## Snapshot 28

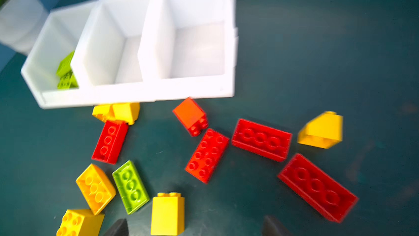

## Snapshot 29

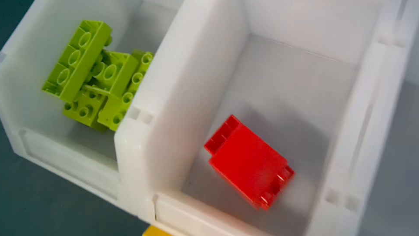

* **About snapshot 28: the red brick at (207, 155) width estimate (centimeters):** 3.4
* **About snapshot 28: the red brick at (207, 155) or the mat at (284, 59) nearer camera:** red brick
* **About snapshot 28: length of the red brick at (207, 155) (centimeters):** 6.4
